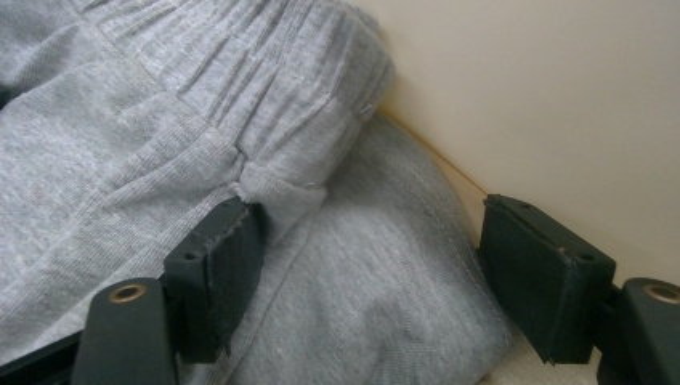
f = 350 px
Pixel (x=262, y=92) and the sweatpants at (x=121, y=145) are 3.8 centimeters apart.
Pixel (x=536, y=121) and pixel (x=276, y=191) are 8.4 centimeters apart.
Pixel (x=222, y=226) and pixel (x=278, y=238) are 1.9 centimeters apart.
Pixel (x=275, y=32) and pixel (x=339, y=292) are 6.2 centimeters apart.
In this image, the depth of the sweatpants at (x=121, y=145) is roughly 8.5 centimeters.
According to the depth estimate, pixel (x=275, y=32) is 7.9 centimeters from the camera.
